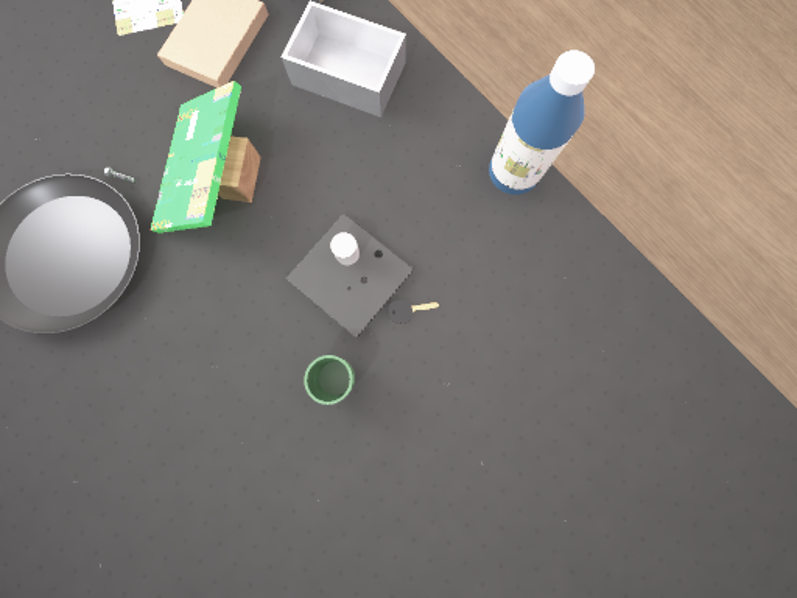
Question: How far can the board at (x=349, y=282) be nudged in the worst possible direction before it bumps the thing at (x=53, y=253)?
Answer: 16.2 cm.

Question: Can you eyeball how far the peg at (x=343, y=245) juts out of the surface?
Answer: 3.3 cm.

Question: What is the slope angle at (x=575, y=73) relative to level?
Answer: 0°.

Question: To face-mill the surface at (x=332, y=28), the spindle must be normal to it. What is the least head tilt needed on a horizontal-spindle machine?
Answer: 1°.

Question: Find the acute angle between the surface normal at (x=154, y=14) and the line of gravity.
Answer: 0°.

